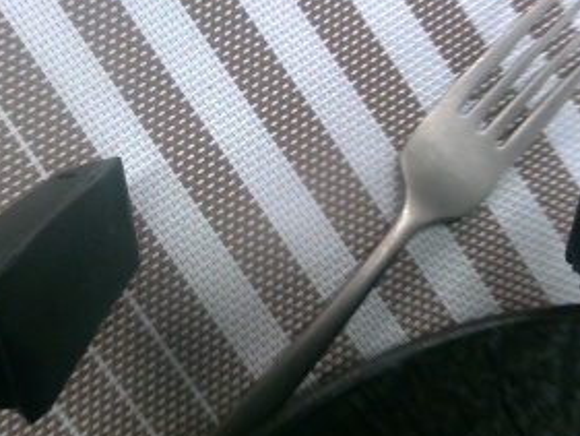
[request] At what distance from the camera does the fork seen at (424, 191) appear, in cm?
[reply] About 10.5 centimeters from the camera.
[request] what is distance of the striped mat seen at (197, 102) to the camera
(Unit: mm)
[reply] Looks like 105 millimeters.
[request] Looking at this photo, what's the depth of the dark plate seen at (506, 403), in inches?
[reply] The dark plate seen at (506, 403) sits about 3.4 inches away.
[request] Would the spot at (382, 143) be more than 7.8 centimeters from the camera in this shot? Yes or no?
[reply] yes
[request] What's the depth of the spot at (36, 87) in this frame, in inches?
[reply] Estimated at 4.1 inches.
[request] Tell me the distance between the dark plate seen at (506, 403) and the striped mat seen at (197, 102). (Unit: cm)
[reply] roughly 9.2 centimeters
